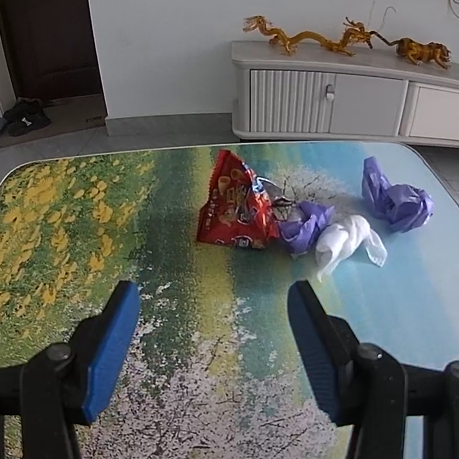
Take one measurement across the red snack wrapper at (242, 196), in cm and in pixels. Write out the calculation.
Physical size ≈ 7.1 cm
Edge pixels: (235, 246), (247, 165)
Size in pixels = √((247 − 235)² + (246 − 165)²) = 82 px
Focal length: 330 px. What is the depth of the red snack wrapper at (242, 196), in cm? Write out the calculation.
Distance from the camera = focal length × physical size / size in pixels = 330 × 7.1 / 82 = 28.6 cm
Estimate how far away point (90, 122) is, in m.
1.683
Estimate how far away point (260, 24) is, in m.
1.041
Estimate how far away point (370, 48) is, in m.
1.126
